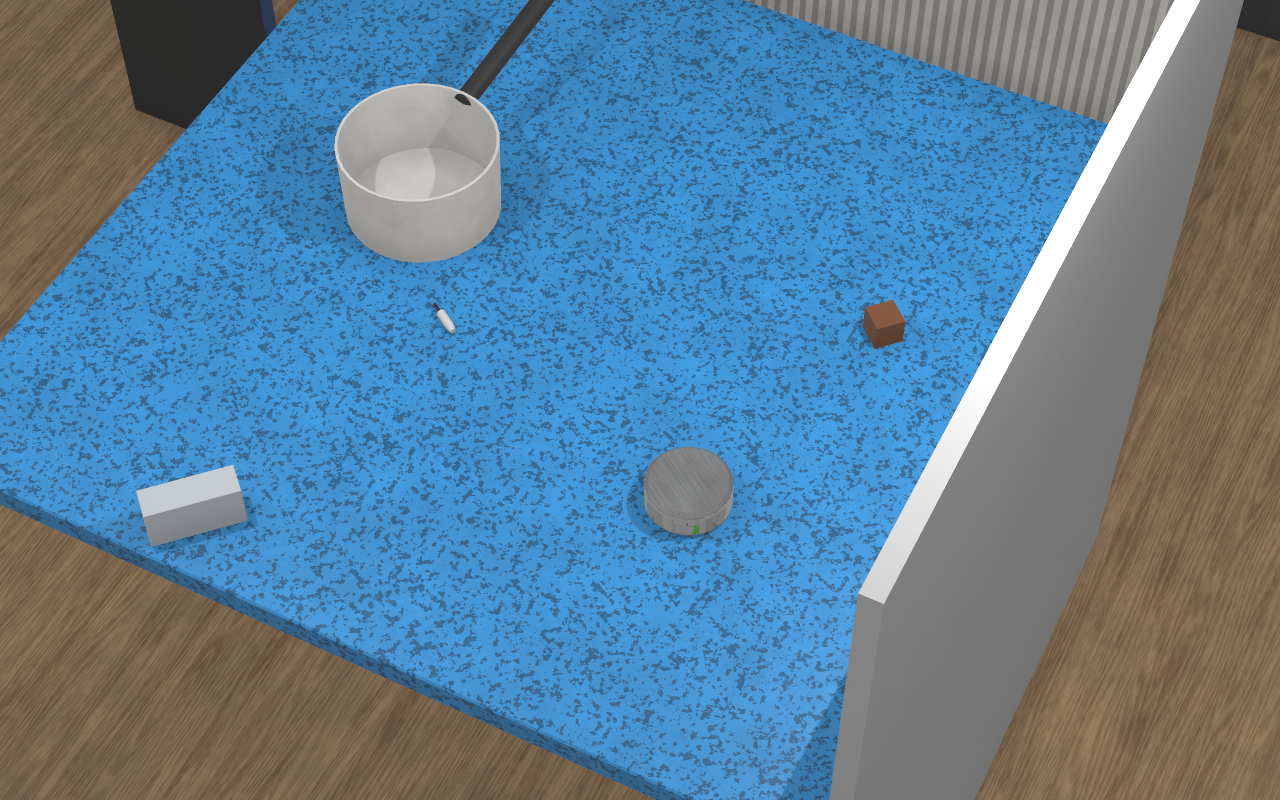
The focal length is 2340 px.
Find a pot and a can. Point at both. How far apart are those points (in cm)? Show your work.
Pot: pixel (427, 160), depth ≈ 251.4 cm
Can: pixel (688, 491), depth ≈ 220.4 cm
Gap across the image ≈ 44.0 cm
Depth gap = 251.4 - 220.4 = 31.0 cm
Total distance = √(gap across the image² + depth gap²) = √(44.0² + 31.0²) = 53.8 cm
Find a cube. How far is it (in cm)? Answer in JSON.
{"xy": [884, 324], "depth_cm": 233.8}
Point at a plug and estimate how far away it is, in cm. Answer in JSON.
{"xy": [445, 319], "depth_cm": 236.9}
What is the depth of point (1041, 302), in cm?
183.6
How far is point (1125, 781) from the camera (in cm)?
290.0
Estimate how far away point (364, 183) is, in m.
2.492
